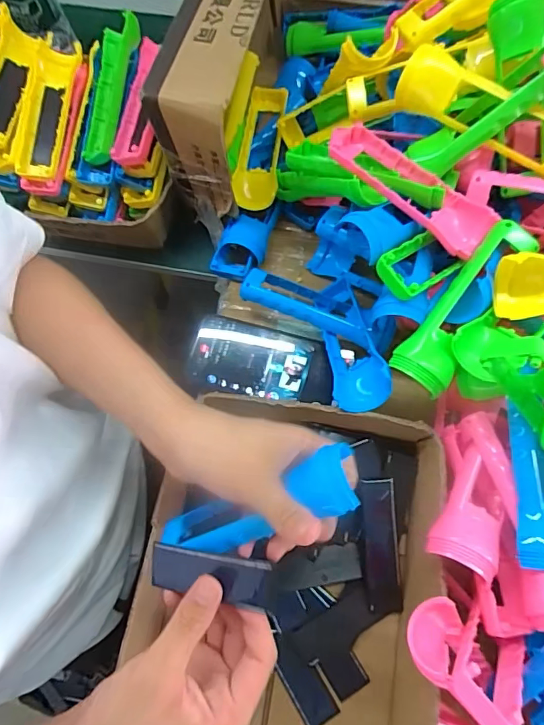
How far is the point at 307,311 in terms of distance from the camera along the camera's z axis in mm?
456

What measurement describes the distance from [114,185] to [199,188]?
3.82 inches

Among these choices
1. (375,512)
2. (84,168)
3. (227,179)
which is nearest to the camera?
(375,512)

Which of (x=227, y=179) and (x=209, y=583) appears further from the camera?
(x=227, y=179)

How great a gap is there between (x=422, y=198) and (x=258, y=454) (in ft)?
0.874

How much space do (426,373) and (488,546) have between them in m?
0.131

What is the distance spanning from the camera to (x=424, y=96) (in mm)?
404

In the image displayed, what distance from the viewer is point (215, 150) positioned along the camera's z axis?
0.430 metres

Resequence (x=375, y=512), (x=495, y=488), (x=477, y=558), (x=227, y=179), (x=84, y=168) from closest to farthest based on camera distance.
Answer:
(x=477, y=558) → (x=495, y=488) → (x=375, y=512) → (x=227, y=179) → (x=84, y=168)

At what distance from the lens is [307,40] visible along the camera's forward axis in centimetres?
60.7

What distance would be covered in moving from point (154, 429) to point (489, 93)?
1.238 feet

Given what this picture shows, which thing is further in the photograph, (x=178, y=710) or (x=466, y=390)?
(x=466, y=390)

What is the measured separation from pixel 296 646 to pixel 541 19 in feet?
1.799

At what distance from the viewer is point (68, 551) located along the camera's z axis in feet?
1.186

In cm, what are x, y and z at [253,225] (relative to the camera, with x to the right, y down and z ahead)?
(-2.1, -15.4, 52.5)

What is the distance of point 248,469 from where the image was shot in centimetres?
29.5

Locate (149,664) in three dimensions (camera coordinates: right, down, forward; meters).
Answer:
(-0.072, 0.176, 0.271)

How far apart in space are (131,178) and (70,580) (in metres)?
0.407

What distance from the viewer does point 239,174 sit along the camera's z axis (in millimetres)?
520

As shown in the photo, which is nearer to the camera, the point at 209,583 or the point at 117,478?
the point at 209,583

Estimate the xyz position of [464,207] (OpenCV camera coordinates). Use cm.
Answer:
(16.7, -13.5, 40.4)

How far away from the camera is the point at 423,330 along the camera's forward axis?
14.84 inches

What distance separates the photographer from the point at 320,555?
411 mm
